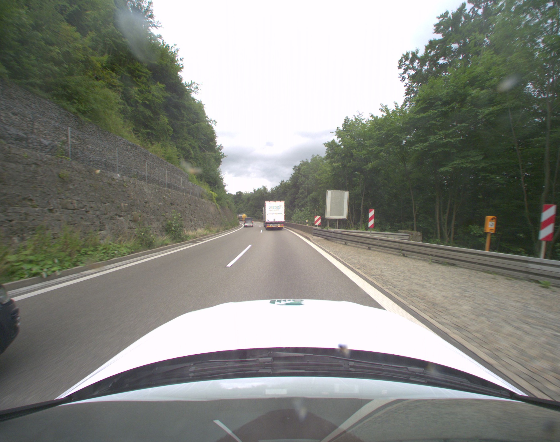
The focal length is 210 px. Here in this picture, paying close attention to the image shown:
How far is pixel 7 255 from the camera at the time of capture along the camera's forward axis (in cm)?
542

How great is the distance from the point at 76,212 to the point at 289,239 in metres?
11.3

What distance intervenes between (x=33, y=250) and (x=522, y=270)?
46.8ft

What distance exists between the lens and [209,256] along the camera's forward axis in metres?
9.07

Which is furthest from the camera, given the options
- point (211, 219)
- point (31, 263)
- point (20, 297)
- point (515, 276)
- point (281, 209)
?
point (281, 209)

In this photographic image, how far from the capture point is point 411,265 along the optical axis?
24.4ft

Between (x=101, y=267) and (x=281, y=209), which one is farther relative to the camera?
(x=281, y=209)

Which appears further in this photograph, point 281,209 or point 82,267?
point 281,209

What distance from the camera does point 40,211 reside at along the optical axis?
663 centimetres

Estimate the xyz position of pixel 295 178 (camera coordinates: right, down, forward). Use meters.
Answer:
(3.62, -12.84, 66.60)

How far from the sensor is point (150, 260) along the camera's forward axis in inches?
331

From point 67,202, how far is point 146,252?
3.34 meters

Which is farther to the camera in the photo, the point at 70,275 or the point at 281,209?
the point at 281,209

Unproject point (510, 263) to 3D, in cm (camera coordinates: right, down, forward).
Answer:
(687, 131, 636)

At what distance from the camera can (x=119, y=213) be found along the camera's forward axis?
9934 millimetres

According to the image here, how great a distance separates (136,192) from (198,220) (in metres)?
8.88

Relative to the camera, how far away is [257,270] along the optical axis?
6.47 meters

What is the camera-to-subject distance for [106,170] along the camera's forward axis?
10.8 metres

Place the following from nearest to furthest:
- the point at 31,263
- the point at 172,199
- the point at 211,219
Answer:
the point at 31,263 < the point at 172,199 < the point at 211,219

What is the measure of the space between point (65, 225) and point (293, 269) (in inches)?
318

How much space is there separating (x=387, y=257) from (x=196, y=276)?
7.71 meters

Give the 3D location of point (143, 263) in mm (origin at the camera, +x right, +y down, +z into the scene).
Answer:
(-5204, 1612, 7773)

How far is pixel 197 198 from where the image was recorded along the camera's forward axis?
78.0ft
